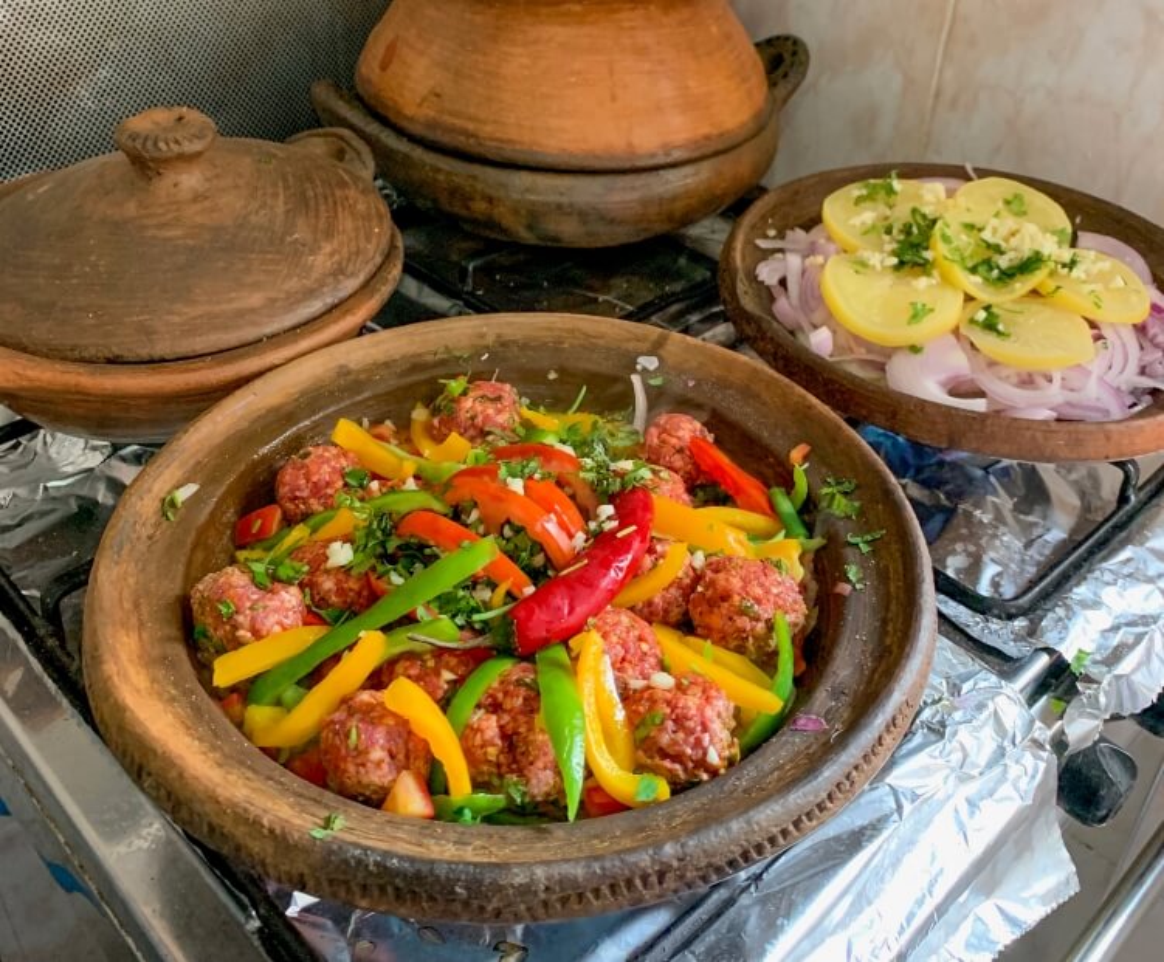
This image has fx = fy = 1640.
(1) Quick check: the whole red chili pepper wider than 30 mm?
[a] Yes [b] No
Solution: [b]
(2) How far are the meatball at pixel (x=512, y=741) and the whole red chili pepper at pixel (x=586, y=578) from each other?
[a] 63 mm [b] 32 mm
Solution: [a]
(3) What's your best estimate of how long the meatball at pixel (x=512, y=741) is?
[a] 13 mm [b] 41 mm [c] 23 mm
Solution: [b]
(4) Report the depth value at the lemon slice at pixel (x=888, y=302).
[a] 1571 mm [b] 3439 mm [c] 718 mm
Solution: [c]
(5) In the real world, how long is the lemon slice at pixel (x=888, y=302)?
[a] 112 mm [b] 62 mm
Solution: [b]
